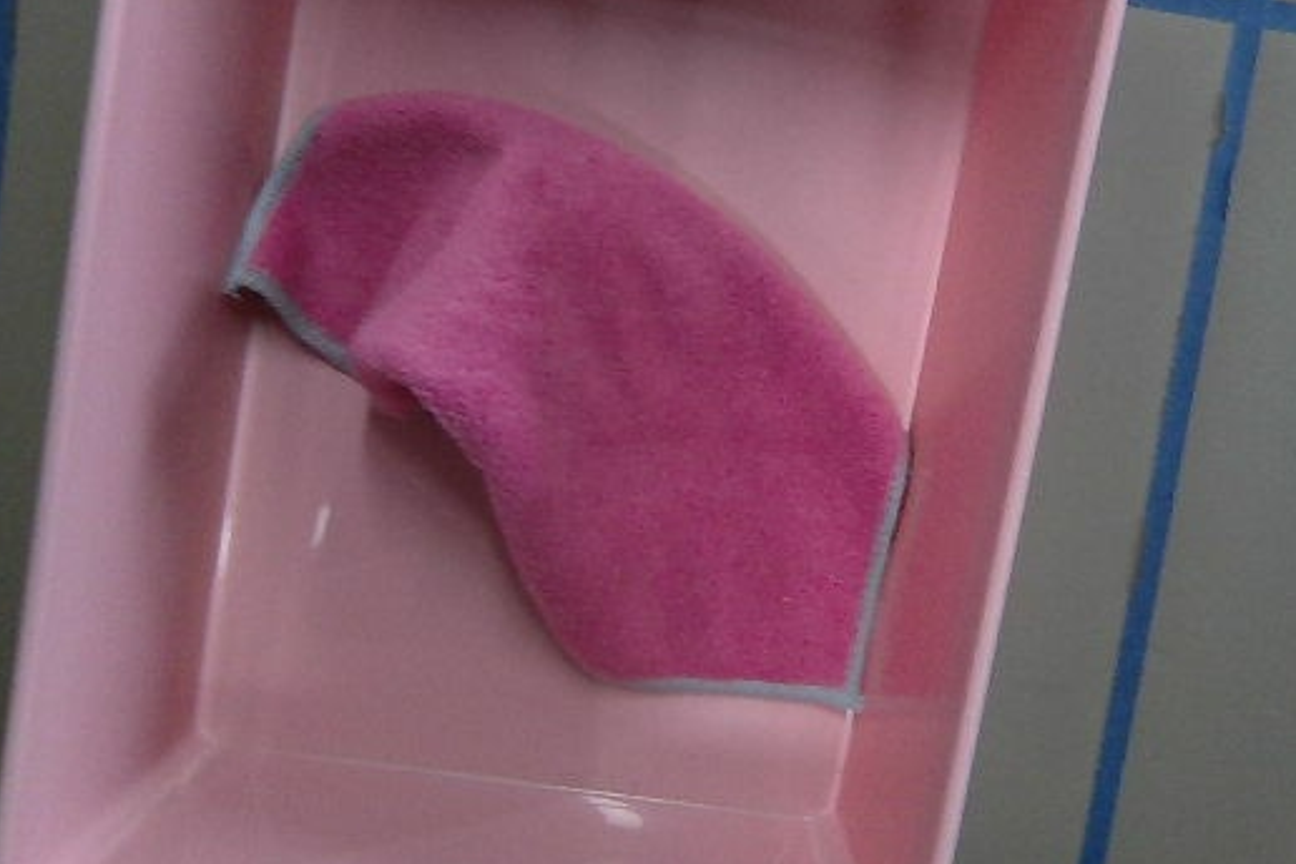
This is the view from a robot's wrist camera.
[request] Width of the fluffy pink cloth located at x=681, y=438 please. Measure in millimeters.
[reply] Roughly 116mm.
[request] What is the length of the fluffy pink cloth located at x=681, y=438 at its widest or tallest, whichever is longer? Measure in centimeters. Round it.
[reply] Roughly 24cm.
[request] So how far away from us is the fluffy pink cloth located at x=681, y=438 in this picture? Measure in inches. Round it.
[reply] Roughly 15in.
